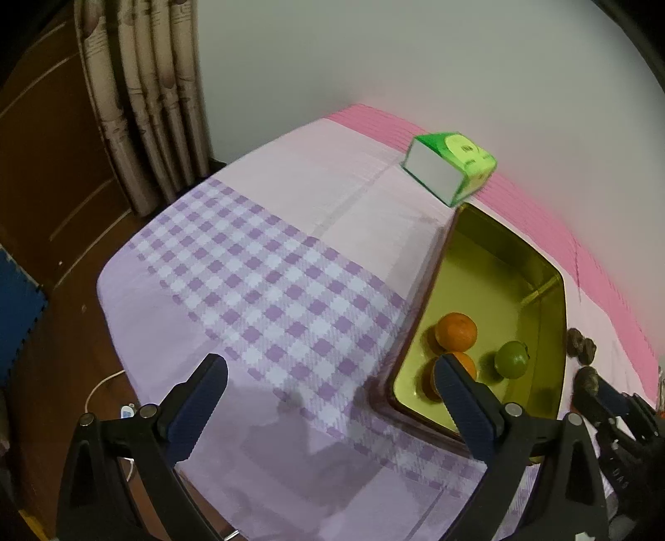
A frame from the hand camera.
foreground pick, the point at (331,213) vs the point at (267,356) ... the point at (267,356)
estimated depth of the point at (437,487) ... 0.152 meters
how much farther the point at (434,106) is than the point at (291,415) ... 0.219 meters
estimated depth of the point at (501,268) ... 0.276 meters
